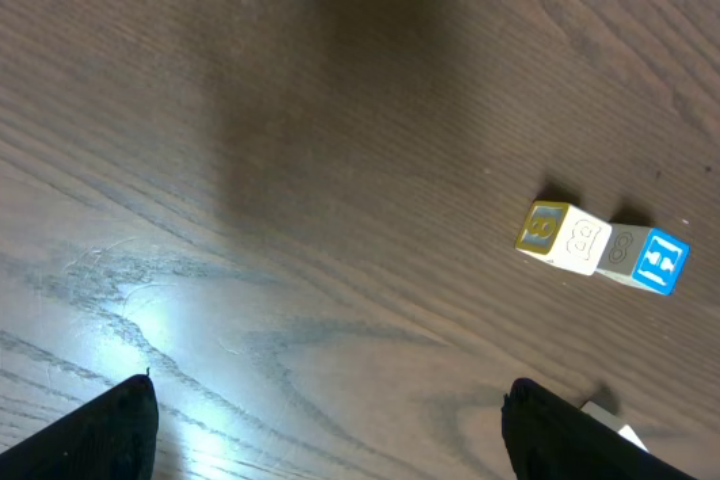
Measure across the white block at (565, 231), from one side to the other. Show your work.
True size ≈ 3.2 cm
Edges: (551, 265), (576, 207)
Size in pixels = √((576 - 551)² + (265 - 207)²) = 63 px
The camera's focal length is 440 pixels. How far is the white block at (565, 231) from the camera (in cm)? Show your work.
Distance from the camera = focal length × true size / size in pixels = 440 × 3.2 / 63 = 22.3 cm
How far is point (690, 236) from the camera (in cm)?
28.0
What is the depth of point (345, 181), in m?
0.23
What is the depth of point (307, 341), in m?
0.23
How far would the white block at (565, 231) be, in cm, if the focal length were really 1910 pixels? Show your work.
Distance from the camera = focal length × true size / size in pixels = 1910 × 3.2 / 63 = 97.0 cm
